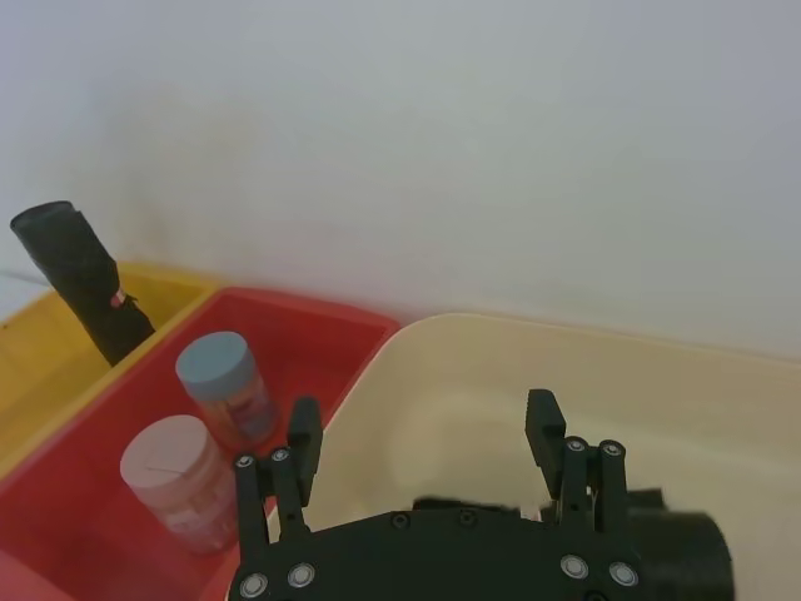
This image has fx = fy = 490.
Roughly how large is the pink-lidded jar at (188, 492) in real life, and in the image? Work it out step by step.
Physical size ~ 8.7 cm
Opposite edges: (149, 427), (222, 548)
Size in pixels = sqrt((222 - 149)**2 + (548 - 427)**2) = 141 px
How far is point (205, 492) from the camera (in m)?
0.276
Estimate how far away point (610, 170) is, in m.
0.258
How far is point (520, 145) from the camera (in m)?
0.273
